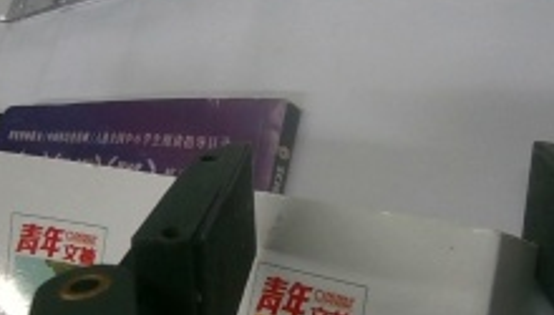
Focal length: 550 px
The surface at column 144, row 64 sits 22.5 centimeters from the camera.
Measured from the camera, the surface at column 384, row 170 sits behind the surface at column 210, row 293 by 6.0 centimeters.
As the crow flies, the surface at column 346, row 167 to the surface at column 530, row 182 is 6.0 centimeters.
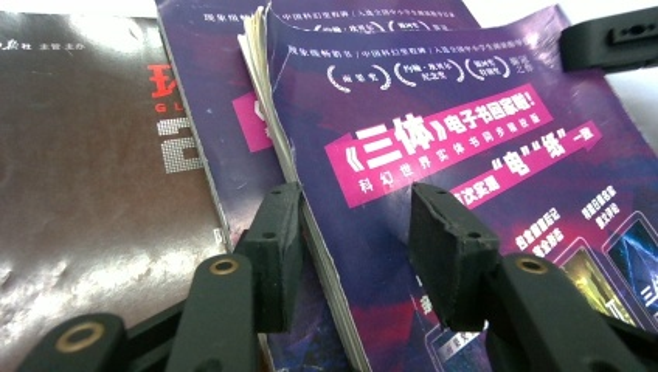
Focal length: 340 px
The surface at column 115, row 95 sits 12.3 centimeters from the camera.
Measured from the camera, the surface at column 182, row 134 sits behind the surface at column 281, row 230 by 5.2 centimeters.
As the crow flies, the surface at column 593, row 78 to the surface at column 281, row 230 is 21.3 centimeters.
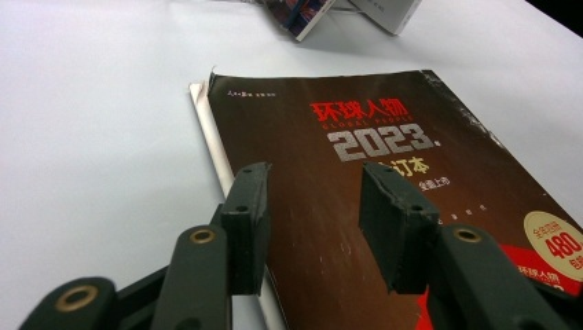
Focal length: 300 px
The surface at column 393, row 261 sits 7.7 centimeters from the camera.
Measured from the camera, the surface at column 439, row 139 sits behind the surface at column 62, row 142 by 6.9 centimeters.
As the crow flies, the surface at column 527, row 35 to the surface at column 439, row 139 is 36.0 centimeters.
